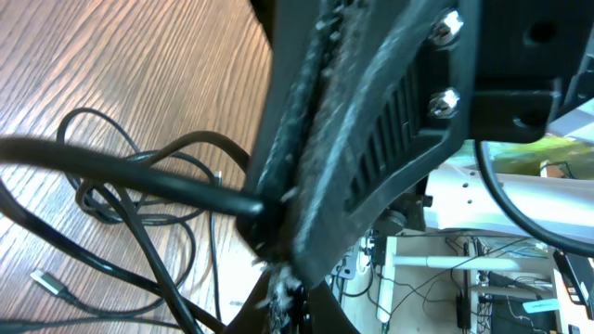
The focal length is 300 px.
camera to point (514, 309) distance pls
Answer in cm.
About 208.4 cm from the camera.
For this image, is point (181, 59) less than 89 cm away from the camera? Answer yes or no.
yes
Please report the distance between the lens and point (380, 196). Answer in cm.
It's about 7.6 cm away.
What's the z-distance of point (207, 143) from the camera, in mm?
About 381 mm from the camera.
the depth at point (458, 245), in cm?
Around 223.3 cm.
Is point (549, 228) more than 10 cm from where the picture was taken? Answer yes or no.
yes
